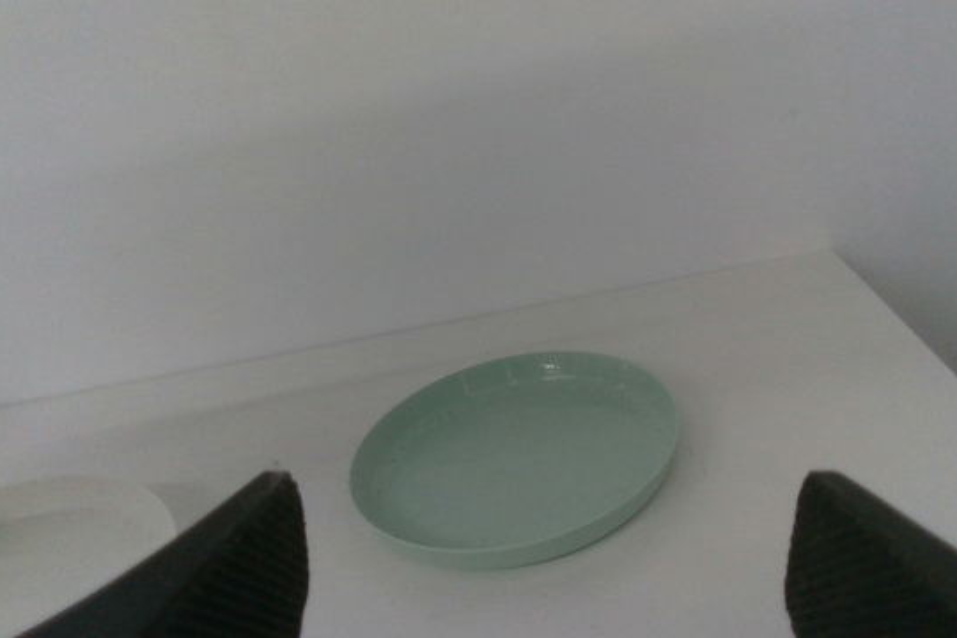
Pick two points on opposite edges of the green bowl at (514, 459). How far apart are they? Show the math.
Real size ≈ 18.1 cm
Opposite edges: (355, 501), (678, 421)
Apparent size = sqrt((678 - 355)^2 + (501 - 421)^2) = 333 px
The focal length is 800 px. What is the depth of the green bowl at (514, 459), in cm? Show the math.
Distance = focal length * real size / apparent size = 800 * 18.1 / 333 = 43.5 cm
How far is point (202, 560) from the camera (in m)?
0.089
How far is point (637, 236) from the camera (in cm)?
62.1
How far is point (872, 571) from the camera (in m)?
0.094
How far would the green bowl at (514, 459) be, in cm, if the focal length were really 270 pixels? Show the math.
Distance = focal length * real size / apparent size = 270 * 18.1 / 333 = 14.7 cm
